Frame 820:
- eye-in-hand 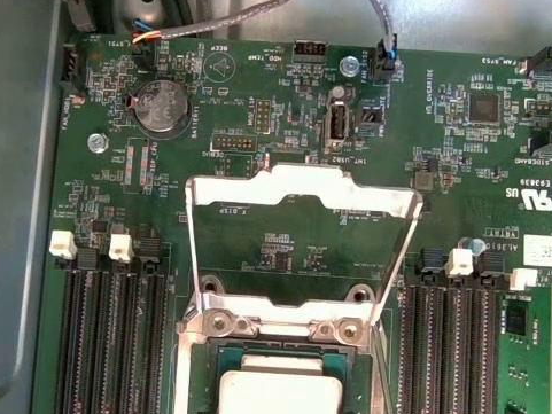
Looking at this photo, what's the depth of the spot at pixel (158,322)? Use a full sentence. The z-distance from the camera to the spot at pixel (158,322) is 16 cm.
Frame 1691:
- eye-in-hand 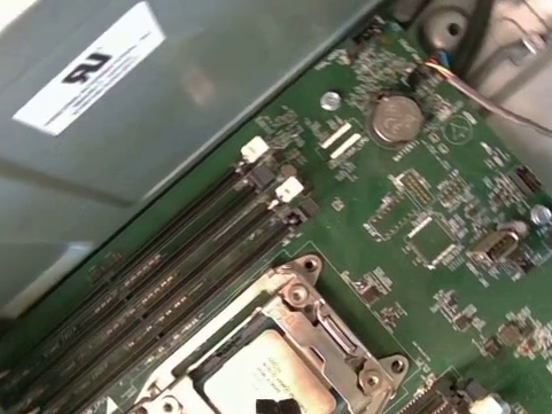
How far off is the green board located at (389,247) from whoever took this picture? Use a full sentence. The camera is separated from the green board located at (389,247) by 19 cm.
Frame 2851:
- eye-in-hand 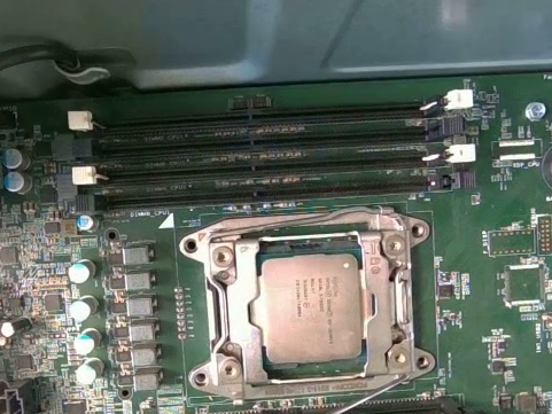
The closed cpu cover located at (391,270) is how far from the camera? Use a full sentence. From the lens, the closed cpu cover located at (391,270) is about 19 cm away.
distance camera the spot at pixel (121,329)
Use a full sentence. The range from the camera to the spot at pixel (121,329) is 18 cm.
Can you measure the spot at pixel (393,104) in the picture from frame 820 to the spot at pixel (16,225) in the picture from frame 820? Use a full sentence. The vector from the spot at pixel (393,104) in the picture from frame 820 to the spot at pixel (16,225) in the picture from frame 820 has a length of 14 cm.
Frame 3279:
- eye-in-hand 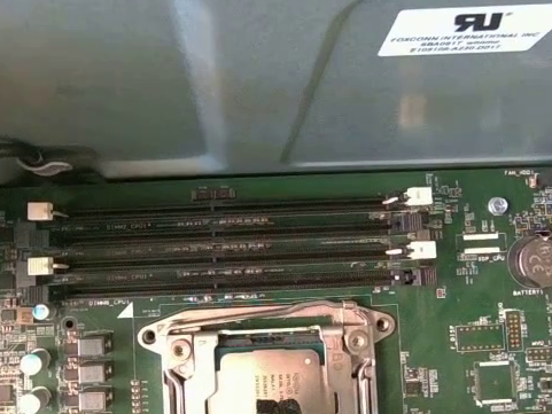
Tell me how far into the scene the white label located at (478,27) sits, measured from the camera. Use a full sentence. Along the camera's viewing axis, the white label located at (478,27) is 9 cm out.
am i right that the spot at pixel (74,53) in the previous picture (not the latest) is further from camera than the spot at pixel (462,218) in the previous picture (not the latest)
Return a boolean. false
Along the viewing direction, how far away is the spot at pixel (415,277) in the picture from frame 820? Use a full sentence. The estimated depth of the spot at pixel (415,277) in the picture from frame 820 from the camera is 17 cm.
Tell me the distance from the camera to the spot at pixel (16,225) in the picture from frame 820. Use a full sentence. In camera coordinates, the spot at pixel (16,225) in the picture from frame 820 has a depth of 15 cm.
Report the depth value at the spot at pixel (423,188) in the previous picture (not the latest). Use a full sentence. In camera coordinates, the spot at pixel (423,188) in the previous picture (not the latest) has a depth of 19 cm.
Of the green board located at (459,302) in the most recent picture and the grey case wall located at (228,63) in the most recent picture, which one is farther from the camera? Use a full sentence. Depth comparison of the grey case wall located at (228,63) in the most recent picture and the green board located at (459,302) in the most recent picture: the farther is the green board.
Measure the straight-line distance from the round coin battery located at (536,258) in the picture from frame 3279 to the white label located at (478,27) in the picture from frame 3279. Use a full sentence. Taking depth into account, the round coin battery located at (536,258) in the picture from frame 3279 and the white label located at (478,27) in the picture from frame 3279 are 13 cm apart.
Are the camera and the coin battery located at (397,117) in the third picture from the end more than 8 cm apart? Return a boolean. true
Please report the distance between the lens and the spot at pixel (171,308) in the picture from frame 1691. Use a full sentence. The spot at pixel (171,308) in the picture from frame 1691 is at a depth of 18 cm.
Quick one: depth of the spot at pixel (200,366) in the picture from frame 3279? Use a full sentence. Measured from the camera, the spot at pixel (200,366) in the picture from frame 3279 is 17 cm away.
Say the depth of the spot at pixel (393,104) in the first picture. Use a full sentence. Judging by eye, the spot at pixel (393,104) in the first picture is 18 cm from the camera.
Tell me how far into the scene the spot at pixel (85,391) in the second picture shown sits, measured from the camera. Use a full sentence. The picture puts the spot at pixel (85,391) in the second picture shown at a depth of 18 cm.
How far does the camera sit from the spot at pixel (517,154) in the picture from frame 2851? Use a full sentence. Along the camera's viewing axis, the spot at pixel (517,154) in the picture from frame 2851 is 20 cm out.
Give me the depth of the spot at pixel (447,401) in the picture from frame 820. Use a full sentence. Along the camera's viewing axis, the spot at pixel (447,401) in the picture from frame 820 is 16 cm out.
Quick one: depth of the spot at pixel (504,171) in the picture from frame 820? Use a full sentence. In camera coordinates, the spot at pixel (504,171) in the picture from frame 820 has a depth of 18 cm.
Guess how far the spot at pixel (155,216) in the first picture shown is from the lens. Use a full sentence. The distance from the camera to the spot at pixel (155,216) in the first picture shown comes out to 17 cm.
